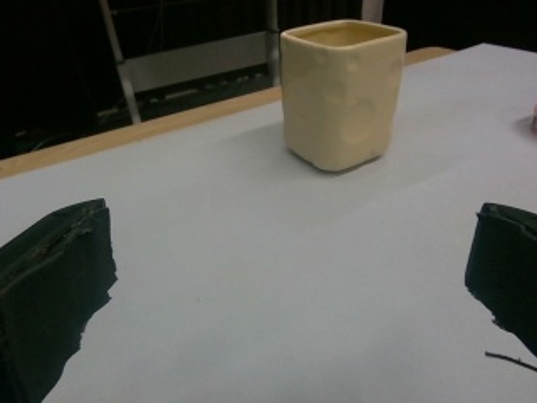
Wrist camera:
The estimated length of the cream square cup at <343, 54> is 14 centimeters.
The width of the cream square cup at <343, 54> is 10 centimeters.
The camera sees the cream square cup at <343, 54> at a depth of 26 centimeters.
